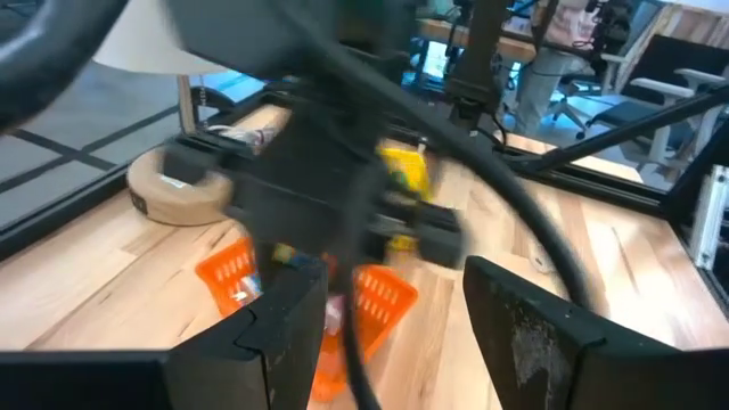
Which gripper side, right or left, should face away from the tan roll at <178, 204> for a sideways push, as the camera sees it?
right
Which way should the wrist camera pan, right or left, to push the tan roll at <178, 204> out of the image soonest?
right
